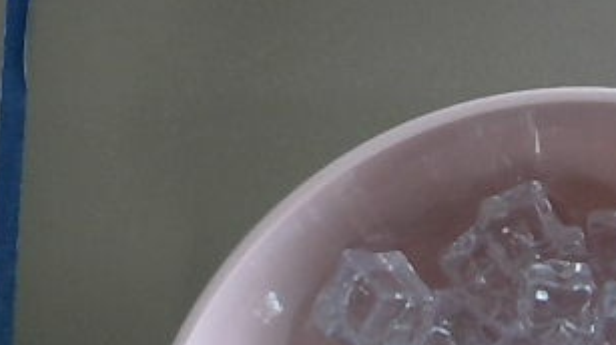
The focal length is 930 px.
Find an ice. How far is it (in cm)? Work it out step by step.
Pixel: (378, 305)
Edge pixels: (334, 277), (426, 330)
Size in pixels = sqrt((426 - 334)^2 + (330 - 277)^2) = 106 px
Real size: about 3.0 cm
Distance = focal length * real size / size in pixels = 930 * 3.0 / 106 = 26.3 cm
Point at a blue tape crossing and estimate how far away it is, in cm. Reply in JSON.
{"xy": [11, 135], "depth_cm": 31.9}
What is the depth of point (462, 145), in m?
0.225
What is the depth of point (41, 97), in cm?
32.0
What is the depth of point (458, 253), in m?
0.266
